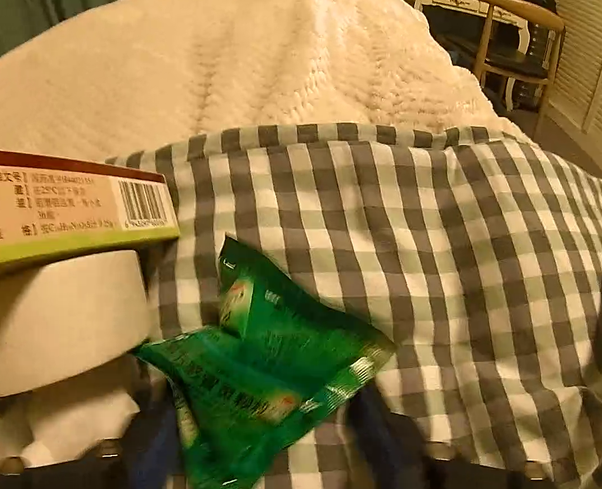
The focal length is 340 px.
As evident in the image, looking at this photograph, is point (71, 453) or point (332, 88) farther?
point (332, 88)

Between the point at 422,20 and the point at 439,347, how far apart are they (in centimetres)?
46.5

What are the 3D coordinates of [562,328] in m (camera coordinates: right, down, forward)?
(0.107, 0.029, 0.107)

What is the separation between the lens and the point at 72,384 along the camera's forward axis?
8.2 cm

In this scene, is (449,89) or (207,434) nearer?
(207,434)

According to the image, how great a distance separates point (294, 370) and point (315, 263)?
4.4 cm

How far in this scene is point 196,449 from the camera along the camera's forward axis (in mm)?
91

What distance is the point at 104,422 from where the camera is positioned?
83 millimetres

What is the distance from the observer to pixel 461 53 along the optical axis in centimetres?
127.0

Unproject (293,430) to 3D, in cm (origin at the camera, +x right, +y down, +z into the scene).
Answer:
(-0.1, 5.4, 9.2)

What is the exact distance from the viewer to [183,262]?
0.13m

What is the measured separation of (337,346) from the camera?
110 millimetres

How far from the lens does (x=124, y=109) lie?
0.21 metres

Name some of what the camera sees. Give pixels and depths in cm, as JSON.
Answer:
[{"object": "white round roll", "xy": [51, 321], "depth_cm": 6.7}]

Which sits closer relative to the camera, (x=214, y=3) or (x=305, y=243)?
(x=305, y=243)

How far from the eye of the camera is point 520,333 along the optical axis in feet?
0.37

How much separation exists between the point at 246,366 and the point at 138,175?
85mm

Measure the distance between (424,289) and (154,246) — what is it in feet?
0.38
